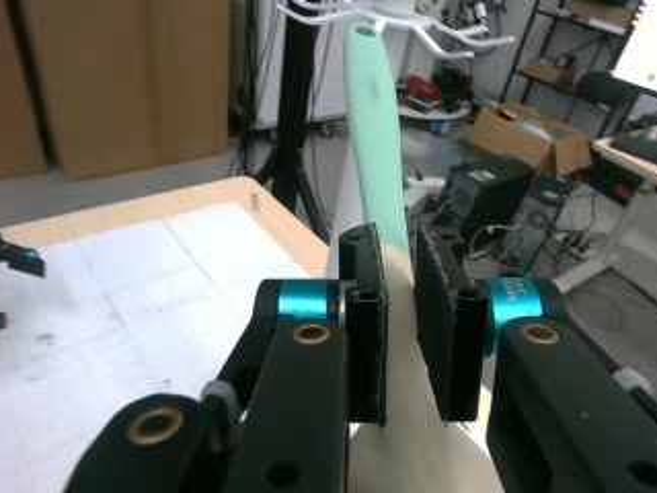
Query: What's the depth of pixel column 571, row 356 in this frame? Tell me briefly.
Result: Its depth is about 62 millimetres.
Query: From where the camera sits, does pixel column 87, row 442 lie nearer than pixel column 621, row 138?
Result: Yep.
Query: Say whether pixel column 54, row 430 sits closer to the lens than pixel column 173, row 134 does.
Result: Yep.
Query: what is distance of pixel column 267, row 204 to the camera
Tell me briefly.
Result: The camera is 854 millimetres from pixel column 267, row 204.
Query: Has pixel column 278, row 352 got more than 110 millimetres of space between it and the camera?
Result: Nope.
